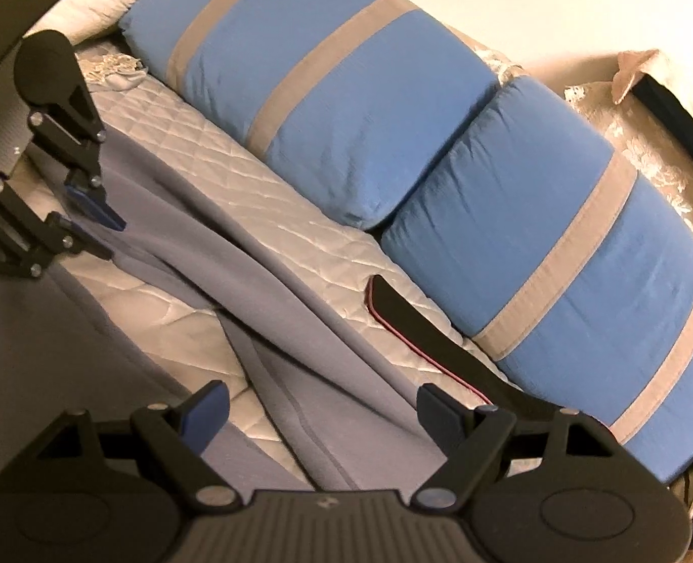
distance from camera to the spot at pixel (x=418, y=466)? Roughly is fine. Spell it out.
two hundred twenty-nine millimetres

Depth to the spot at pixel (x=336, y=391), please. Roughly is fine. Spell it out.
two hundred forty-five millimetres

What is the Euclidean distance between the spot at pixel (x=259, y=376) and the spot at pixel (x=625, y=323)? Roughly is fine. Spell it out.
four hundred seventeen millimetres

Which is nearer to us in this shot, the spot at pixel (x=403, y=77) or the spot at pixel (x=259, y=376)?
the spot at pixel (x=259, y=376)

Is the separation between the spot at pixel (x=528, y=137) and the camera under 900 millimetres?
yes

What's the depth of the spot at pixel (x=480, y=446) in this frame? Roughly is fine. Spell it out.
seventy-one millimetres

